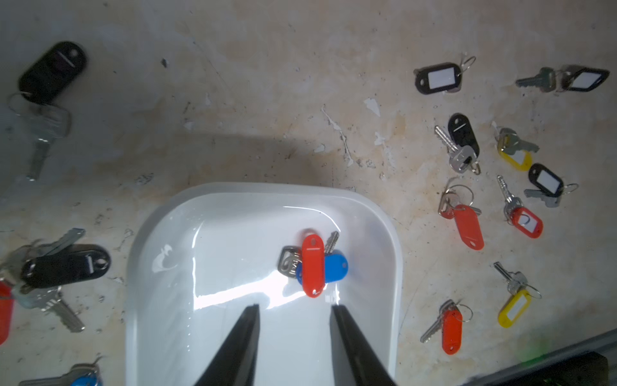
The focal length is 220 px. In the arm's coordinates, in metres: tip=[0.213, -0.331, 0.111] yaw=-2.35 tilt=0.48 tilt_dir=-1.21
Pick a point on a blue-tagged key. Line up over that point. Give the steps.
Blue-tagged key: pixel (337, 267)
Going straight down, the gripper lands at: (278, 250)
Error right in the image ~ 0.052 m
Error up in the image ~ -0.015 m
Image right, in the arm's axes = (cos(yaw), sin(yaw)) = (cos(-2.35), sin(-2.35)) = (-0.703, -0.711)
Image up, in the arm's axes = (-sin(yaw), cos(yaw)) = (0.711, -0.703)
Move = error right * image right + error up * image up = 0.052 * (-0.703, -0.711) + (-0.015) * (0.711, -0.703) = (-0.047, -0.026) m
Target = tip + move = (0.213, -0.331) + (-0.047, -0.026) = (0.166, -0.357) m
Distance to move = sqrt((-0.047)**2 + (-0.026)**2) = 0.054 m
Lined up to begin with (within 0.02 m)? 0.054 >= 0.02, so no
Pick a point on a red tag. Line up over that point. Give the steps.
Red tag: pixel (313, 258)
Going straight down, the gripper lands at: (278, 250)
Error right in the image ~ 0.028 m
Error up in the image ~ -0.004 m
Image right, in the arm's axes = (cos(yaw), sin(yaw)) = (cos(-2.35), sin(-2.35)) = (-0.703, -0.711)
Image up, in the arm's axes = (-sin(yaw), cos(yaw)) = (0.711, -0.703)
Move = error right * image right + error up * image up = 0.028 * (-0.703, -0.711) + (-0.004) * (0.711, -0.703) = (-0.023, -0.017) m
Target = tip + move = (0.213, -0.331) + (-0.023, -0.017) = (0.190, -0.348) m
Distance to move = sqrt((-0.023)**2 + (-0.017)**2) = 0.029 m
Lined up to begin with (within 0.02 m)? 0.029 >= 0.02, so no
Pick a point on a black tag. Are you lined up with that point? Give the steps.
Black tag: pixel (543, 177)
Going straight down, the gripper lands at: (278, 250)
Error right in the image ~ 0.302 m
Error up in the image ~ 0.061 m
Image right, in the arm's axes = (cos(yaw), sin(yaw)) = (cos(-2.35), sin(-2.35)) = (-0.703, -0.711)
Image up, in the arm's axes = (-sin(yaw), cos(yaw)) = (0.711, -0.703)
Move = error right * image right + error up * image up = 0.302 * (-0.703, -0.711) + 0.061 * (0.711, -0.703) = (-0.169, -0.258) m
Target = tip + move = (0.213, -0.331) + (-0.169, -0.258) = (0.044, -0.589) m
Distance to move = sqrt((-0.169)**2 + (-0.258)**2) = 0.308 m
Lined up (within 0.02 m)? 0.308 >= 0.02, so no
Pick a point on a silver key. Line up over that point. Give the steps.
Silver key: pixel (463, 153)
Going straight down, the gripper lands at: (278, 250)
Error right in the image ~ 0.189 m
Error up in the image ~ 0.084 m
Image right, in the arm's axes = (cos(yaw), sin(yaw)) = (cos(-2.35), sin(-2.35)) = (-0.703, -0.711)
Image up, in the arm's axes = (-sin(yaw), cos(yaw)) = (0.711, -0.703)
Move = error right * image right + error up * image up = 0.189 * (-0.703, -0.711) + 0.084 * (0.711, -0.703) = (-0.073, -0.193) m
Target = tip + move = (0.213, -0.331) + (-0.073, -0.193) = (0.140, -0.524) m
Distance to move = sqrt((-0.073)**2 + (-0.193)**2) = 0.206 m
Lined up to begin with (within 0.02 m)? 0.206 >= 0.02, so no
